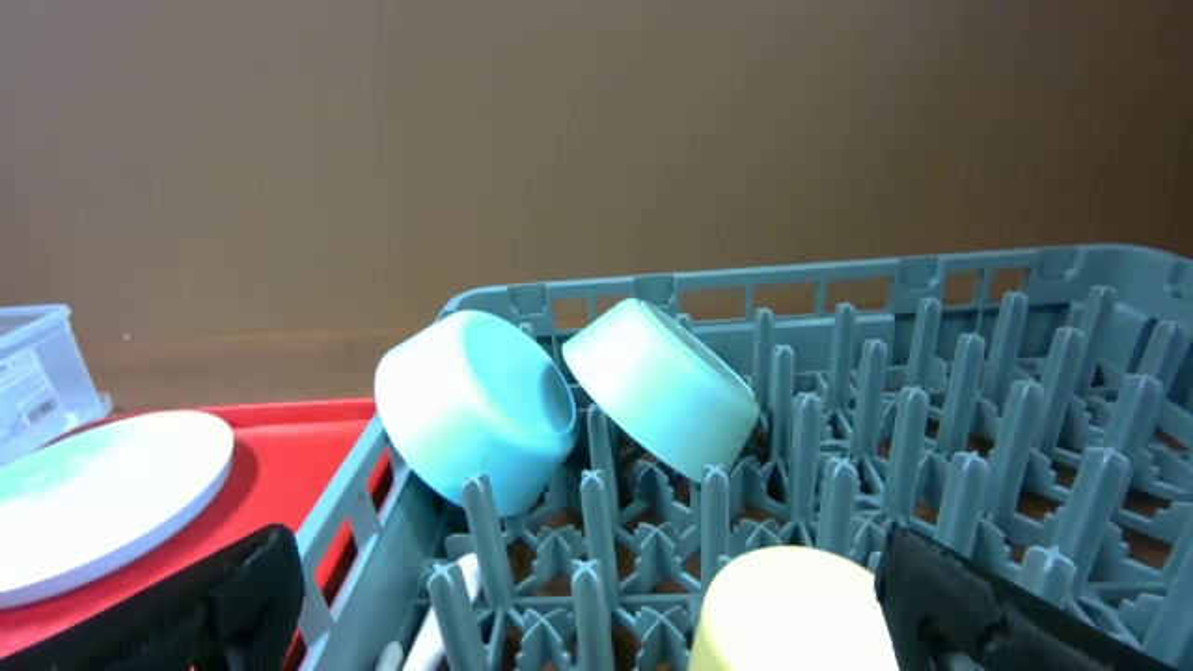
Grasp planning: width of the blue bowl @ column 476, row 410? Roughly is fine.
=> roughly 106mm
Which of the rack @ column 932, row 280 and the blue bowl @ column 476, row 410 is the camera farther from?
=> Probably the rack.
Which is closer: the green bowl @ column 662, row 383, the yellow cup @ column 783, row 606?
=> The yellow cup is closer.
